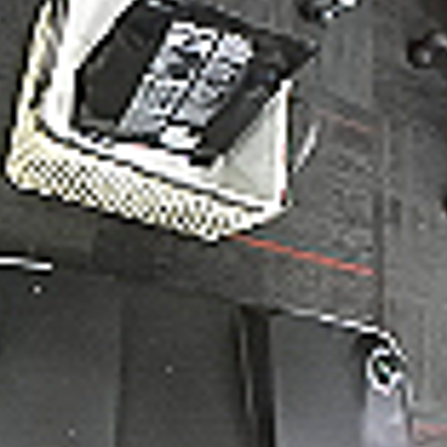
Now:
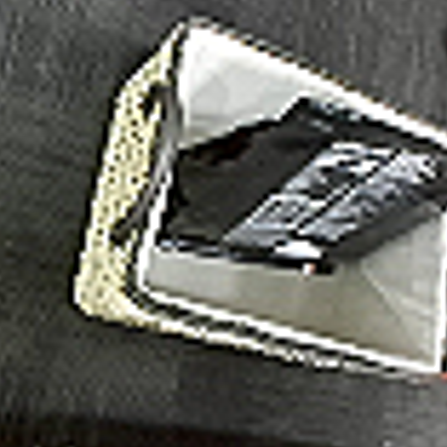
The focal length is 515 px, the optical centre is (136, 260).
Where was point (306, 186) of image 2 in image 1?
[166, 65]
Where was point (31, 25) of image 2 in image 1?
out of view
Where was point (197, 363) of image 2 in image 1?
[110, 234]
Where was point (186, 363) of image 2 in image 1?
[101, 233]
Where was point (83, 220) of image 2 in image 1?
[11, 117]
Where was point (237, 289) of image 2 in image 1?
hidden
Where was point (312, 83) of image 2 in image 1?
hidden
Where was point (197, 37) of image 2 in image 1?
out of view
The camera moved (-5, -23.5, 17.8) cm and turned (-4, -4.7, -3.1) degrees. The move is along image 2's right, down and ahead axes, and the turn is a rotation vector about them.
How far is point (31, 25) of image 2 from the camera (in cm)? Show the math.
Match in image 1: out of view, so can't triangulate
Estimated depth ≈ 59.8 cm
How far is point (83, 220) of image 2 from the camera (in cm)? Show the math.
Match in image 1: (11, 117)
Lens distortion: small
Corrected for the turn = (11, 117) rotated by (4, 4.7, 3.1) degrees = (62, 75)
Parallax in y = 75 − 220 = -145 px
Pixels from centre = 75 − 260 = -185 px
Depth = (focal length × move down − pixels from centre × move ahead) ÷ parallax = (515 × (-23.5) − (-185) × 17.8) ÷ (-145) = (-12102.5 − (-3293)) ÷ (-145) = -8809.5 ÷ (-145) = 60.8 cm
